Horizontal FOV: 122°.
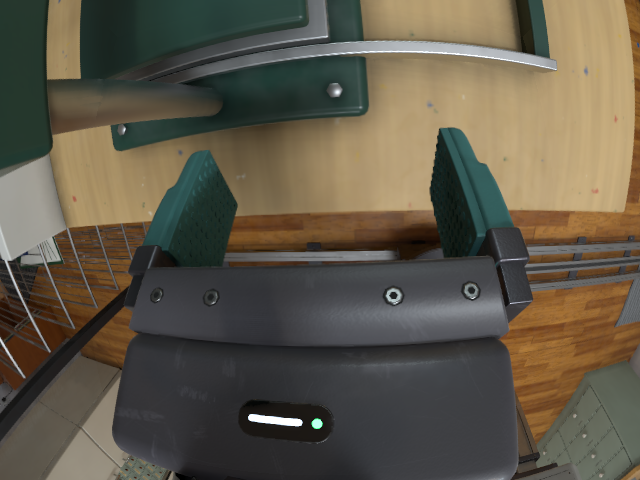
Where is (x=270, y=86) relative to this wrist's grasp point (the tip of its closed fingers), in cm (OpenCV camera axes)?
(-4.7, -10.9, 11.9)

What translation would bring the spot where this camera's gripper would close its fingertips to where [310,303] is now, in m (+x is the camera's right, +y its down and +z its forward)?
(-0.004, 0.045, -0.063)

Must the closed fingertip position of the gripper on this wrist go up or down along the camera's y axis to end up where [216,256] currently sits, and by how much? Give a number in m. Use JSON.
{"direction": "down", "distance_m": 0.038}

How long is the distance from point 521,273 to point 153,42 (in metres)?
0.269

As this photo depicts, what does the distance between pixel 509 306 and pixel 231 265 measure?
140.7cm

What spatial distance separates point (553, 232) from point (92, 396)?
3.116 metres

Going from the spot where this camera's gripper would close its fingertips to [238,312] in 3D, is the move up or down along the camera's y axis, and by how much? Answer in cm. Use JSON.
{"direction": "down", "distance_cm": 4.8}

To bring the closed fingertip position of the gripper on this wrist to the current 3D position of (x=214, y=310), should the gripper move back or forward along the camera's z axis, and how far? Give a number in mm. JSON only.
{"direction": "back", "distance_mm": 60}

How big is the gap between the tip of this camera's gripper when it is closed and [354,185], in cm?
18.2

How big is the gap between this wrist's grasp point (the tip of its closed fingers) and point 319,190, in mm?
185

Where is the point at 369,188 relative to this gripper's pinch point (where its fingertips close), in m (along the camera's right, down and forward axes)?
(0.049, -0.022, 0.176)

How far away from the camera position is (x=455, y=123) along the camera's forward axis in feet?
0.868

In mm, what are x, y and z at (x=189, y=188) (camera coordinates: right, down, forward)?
(-50, -20, 106)

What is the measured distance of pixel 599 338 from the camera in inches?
51.16

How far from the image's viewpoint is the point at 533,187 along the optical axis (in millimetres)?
275

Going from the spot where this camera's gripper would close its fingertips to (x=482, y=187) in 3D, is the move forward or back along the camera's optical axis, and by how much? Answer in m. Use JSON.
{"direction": "back", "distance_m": 0.044}

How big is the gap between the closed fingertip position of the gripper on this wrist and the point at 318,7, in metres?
0.175

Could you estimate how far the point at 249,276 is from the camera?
0.234 ft

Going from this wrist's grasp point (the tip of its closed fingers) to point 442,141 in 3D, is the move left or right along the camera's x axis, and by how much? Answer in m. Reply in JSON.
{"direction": "right", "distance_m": 0.044}

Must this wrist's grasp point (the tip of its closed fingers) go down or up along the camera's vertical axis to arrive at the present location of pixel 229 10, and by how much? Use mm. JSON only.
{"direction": "up", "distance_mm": 131}
